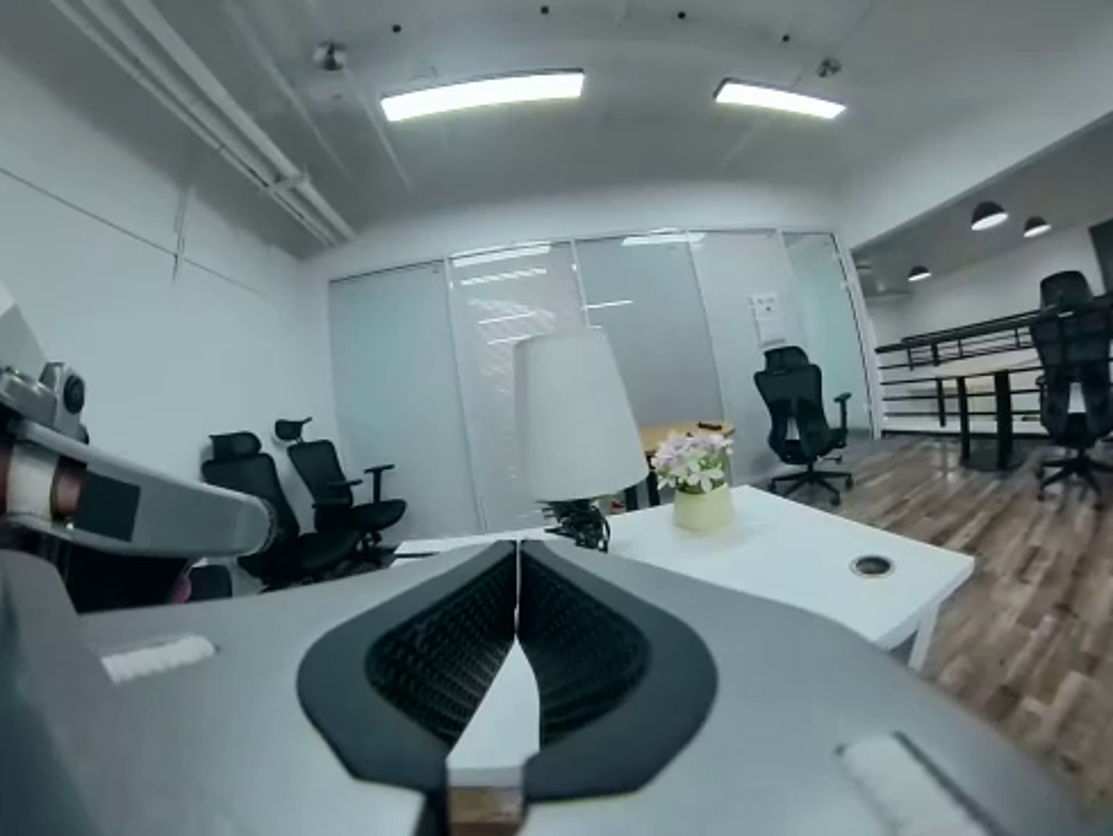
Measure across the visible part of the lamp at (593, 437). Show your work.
Actual size ≈ 12.1 cm
Edge pixels: (522, 455), (635, 427)
Size in pixels = √((635 − 522)² + (455 − 427)²) = 116 px
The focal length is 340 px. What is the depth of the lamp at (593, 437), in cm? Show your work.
Distance from the camera = focal length × actual size ÷ size in pixels = 340 × 12.1 ÷ 116 = 35.5 cm
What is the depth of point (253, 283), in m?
2.068
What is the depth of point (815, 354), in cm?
269.6
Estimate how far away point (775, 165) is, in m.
2.810
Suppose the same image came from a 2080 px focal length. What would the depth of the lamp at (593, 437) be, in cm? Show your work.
Distance from the camera = focal length × actual size ÷ size in pixels = 2080 × 12.1 ÷ 116 = 217.0 cm
